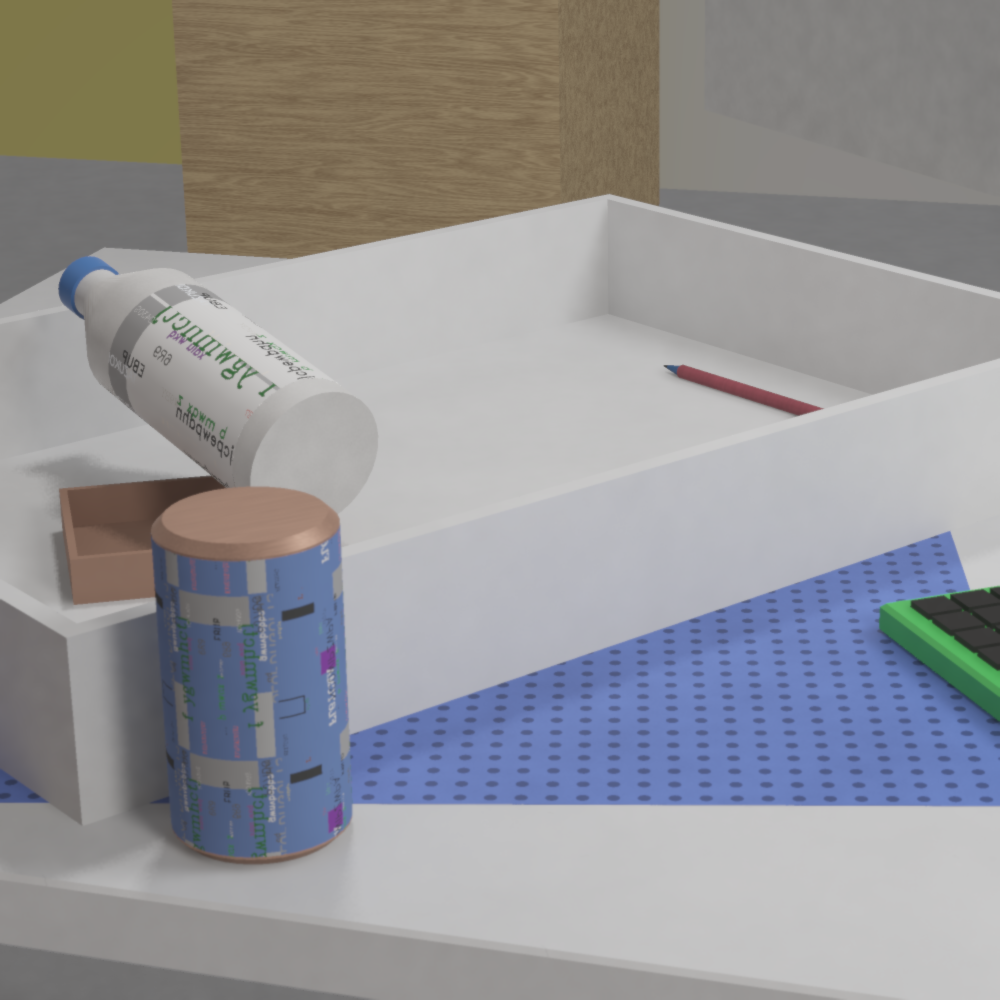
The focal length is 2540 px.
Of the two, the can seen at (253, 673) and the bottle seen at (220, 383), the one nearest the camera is the can.
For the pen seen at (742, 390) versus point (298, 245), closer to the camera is the pen seen at (742, 390).
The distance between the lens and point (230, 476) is 1142 mm.
